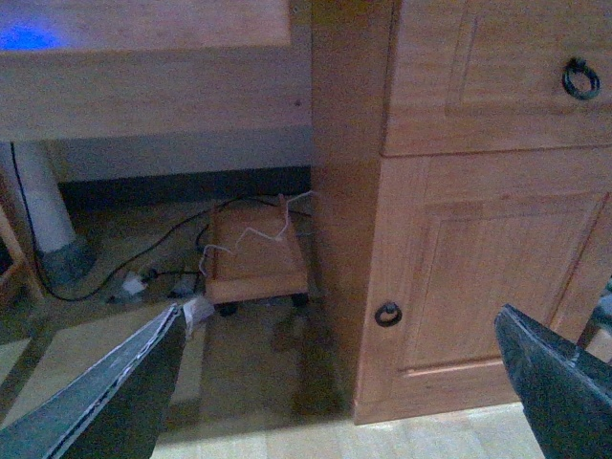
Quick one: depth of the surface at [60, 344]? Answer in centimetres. Estimated at 101.6 cm.
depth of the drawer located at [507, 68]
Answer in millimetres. Close to 400 mm.
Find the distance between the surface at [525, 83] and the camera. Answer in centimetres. That's 41.1 cm.
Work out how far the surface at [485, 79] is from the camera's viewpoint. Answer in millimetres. I'd estimate 403 mm.
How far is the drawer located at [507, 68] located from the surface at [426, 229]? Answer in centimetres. It comes to 20.6 cm.
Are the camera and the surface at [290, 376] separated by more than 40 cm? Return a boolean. True
